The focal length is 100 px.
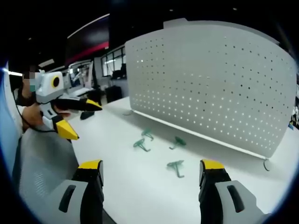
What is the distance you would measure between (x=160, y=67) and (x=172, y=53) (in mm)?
71

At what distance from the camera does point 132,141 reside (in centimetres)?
32.4

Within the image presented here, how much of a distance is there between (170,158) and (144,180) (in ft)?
0.309

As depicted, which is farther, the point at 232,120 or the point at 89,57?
the point at 89,57

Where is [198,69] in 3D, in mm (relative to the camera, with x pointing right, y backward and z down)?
(137, -243, -133)

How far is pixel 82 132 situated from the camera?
1.197 feet

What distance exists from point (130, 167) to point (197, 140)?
22.7 centimetres

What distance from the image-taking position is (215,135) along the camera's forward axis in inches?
10.96

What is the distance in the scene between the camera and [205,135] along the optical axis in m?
0.305

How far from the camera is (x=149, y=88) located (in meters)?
0.396

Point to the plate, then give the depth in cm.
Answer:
[209, 84], 23.8 cm

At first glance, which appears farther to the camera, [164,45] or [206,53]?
[164,45]

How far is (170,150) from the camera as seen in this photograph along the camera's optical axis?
280 mm

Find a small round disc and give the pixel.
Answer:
(266, 165)

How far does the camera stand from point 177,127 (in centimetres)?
37.7

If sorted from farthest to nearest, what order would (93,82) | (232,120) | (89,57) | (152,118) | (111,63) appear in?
(111,63) → (93,82) → (89,57) → (152,118) → (232,120)

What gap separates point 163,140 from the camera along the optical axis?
319 millimetres

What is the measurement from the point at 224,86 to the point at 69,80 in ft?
15.816

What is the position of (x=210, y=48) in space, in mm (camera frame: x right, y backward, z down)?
(164, -188, -184)
